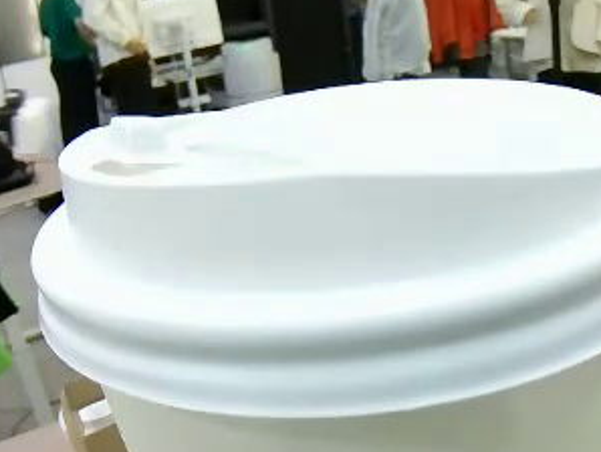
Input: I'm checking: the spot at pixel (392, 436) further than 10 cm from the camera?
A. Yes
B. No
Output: B. No
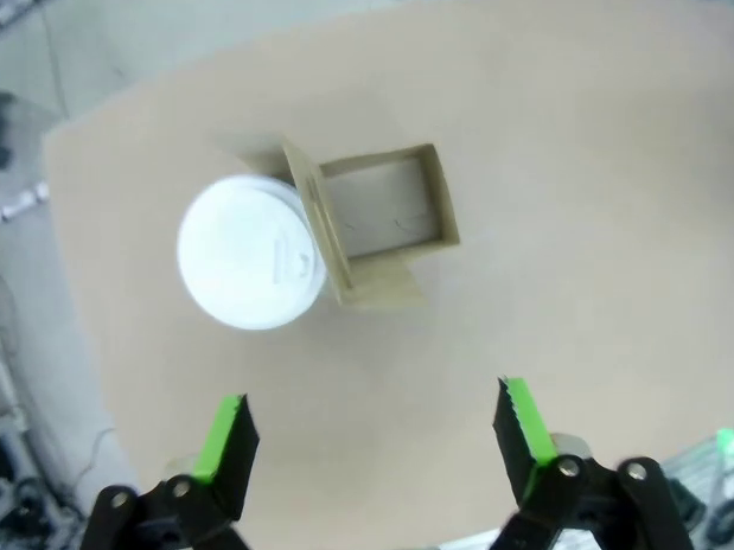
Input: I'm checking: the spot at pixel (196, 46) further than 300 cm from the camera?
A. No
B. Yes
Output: A. No
